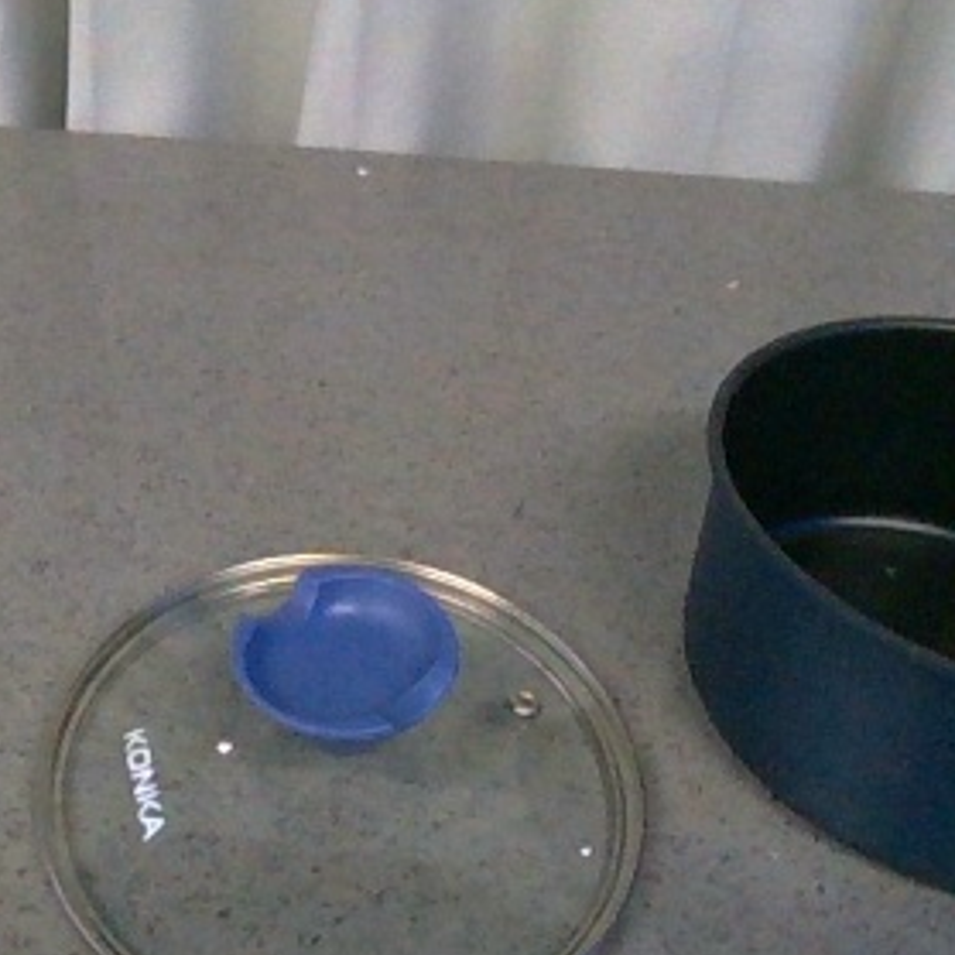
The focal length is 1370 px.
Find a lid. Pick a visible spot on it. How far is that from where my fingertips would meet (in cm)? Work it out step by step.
Where the fingertips would meet: at (420, 633), depth ≈ 10.2 cm
Lid: at (340, 819), depth ≈ 37.5 cm
Ahead = object depth - fingertip depth = 37.5 - 10.2 = 27.3 cm
Right of the fingertips ≈ 0.2 cm
Down from the fingertips ≈ 10.9 cm
Distance = √(ahead² + right² + down²) = √(27.3² + 0.2² + 10.9²) = 29.4 cm
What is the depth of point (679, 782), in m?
0.391
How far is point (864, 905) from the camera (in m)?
0.356
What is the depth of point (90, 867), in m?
0.360
